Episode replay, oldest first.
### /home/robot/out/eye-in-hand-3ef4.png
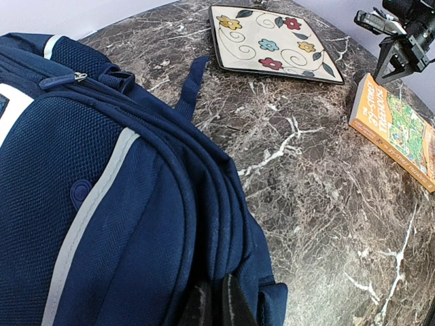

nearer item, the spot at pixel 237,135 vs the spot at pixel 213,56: The spot at pixel 237,135.
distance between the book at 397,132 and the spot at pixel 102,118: 39.2 centimeters.
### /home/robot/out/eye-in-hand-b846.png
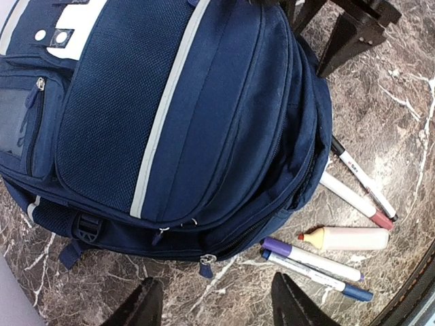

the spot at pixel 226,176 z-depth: 17.7 centimeters.
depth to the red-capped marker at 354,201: 20.9 centimeters.
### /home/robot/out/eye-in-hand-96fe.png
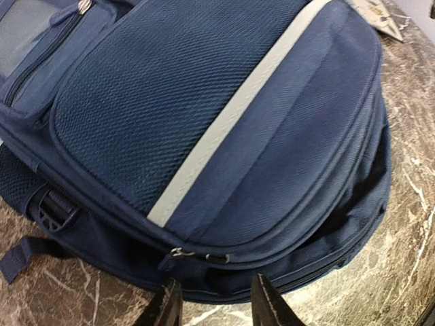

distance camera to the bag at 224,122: 11.0 centimeters.
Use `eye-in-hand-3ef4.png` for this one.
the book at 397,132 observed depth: 28.3 centimeters.
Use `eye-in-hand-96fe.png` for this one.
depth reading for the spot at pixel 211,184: 10.6 centimeters.
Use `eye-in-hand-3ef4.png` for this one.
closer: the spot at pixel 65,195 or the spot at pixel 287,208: The spot at pixel 65,195.
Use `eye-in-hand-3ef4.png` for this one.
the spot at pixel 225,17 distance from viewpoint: 37.5 centimeters.
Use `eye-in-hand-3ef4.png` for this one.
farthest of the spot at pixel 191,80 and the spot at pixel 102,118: The spot at pixel 191,80.
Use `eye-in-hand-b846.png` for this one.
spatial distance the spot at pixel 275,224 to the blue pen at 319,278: 9.4 centimeters.
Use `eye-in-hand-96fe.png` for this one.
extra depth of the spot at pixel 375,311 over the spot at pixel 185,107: 5.6 centimeters.
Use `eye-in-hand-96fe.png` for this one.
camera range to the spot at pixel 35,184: 14.5 centimeters.
